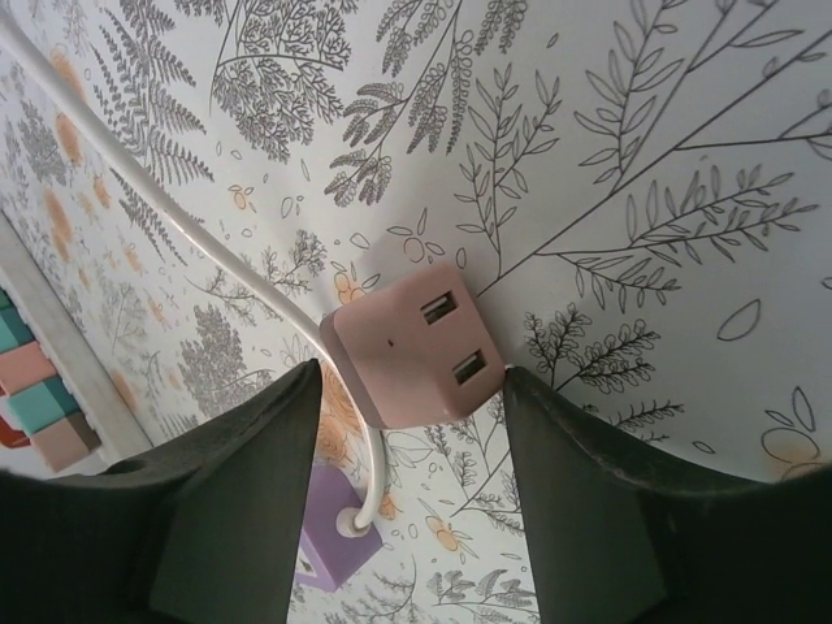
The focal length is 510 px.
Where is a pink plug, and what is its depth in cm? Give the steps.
Pixel: (411, 347)
Edge pixels: (383, 289), (447, 422)
Apparent size = sqrt((447 - 383)^2 + (422 - 289)^2) = 148 px
Real size: about 3.9 cm
Depth = focal length * real size / apparent size = 510 * 3.9 / 148 = 13.4 cm
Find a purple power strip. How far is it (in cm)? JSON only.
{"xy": [330, 558], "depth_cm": 24.3}
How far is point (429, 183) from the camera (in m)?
0.142
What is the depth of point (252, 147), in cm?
19.0
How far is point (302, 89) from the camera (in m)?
0.160
